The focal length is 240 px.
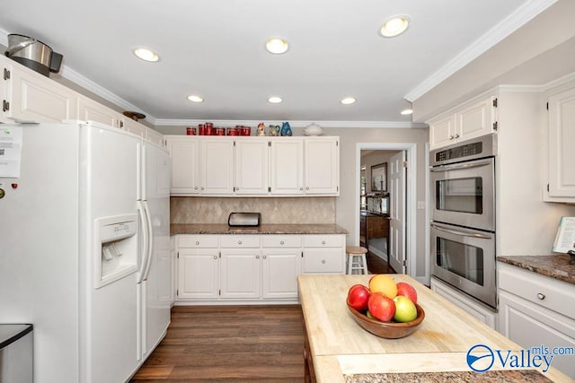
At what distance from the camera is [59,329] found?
52.7 inches

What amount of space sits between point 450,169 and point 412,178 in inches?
59.9

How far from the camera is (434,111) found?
2.24m

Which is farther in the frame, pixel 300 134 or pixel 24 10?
pixel 300 134

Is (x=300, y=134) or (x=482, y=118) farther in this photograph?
(x=300, y=134)

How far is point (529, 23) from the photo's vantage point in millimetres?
1342

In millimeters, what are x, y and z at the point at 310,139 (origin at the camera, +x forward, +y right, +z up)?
(3182, 308, 699)

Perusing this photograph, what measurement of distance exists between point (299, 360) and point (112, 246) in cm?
168

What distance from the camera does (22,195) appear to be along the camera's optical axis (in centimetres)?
133

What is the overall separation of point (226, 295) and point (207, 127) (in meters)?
2.18

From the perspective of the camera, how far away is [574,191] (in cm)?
156

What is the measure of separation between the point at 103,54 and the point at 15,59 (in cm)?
49

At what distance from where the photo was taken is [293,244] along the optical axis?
2898 mm

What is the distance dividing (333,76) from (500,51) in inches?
44.9

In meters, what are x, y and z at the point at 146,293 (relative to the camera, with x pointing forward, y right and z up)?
(1.83, -1.09, -0.79)

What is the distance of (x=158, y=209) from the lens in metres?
2.01

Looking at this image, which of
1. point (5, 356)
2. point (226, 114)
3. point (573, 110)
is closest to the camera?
point (5, 356)

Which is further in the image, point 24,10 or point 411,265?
point 411,265

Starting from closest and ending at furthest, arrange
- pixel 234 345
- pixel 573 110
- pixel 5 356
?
1. pixel 5 356
2. pixel 573 110
3. pixel 234 345

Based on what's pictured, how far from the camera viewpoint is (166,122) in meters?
3.45

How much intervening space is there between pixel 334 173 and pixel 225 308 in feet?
7.15

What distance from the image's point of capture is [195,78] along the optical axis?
218cm

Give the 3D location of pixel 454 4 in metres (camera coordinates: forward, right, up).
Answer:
(1.30, 0.91, 1.02)
